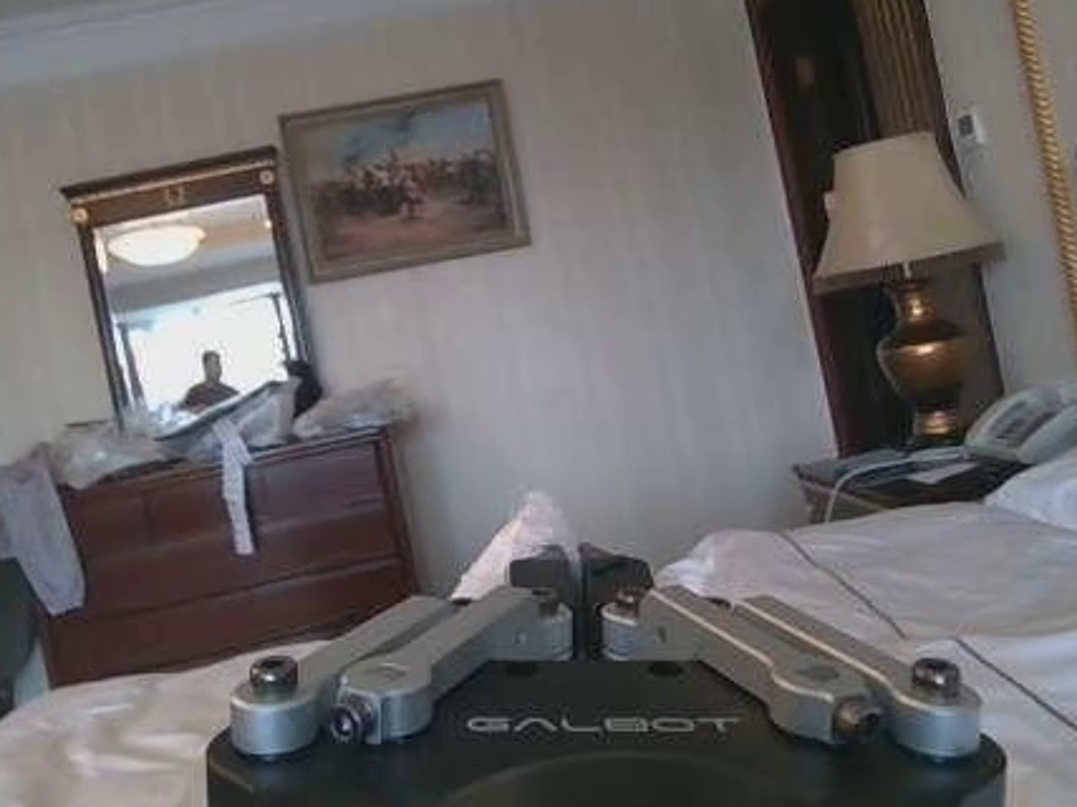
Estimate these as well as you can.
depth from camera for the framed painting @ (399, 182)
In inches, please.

140.9 in

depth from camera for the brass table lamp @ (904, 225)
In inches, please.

88.3 in

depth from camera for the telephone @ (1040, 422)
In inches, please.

78.2 in

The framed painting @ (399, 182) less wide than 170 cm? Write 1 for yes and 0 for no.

1

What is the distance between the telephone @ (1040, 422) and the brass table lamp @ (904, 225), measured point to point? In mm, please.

531 mm

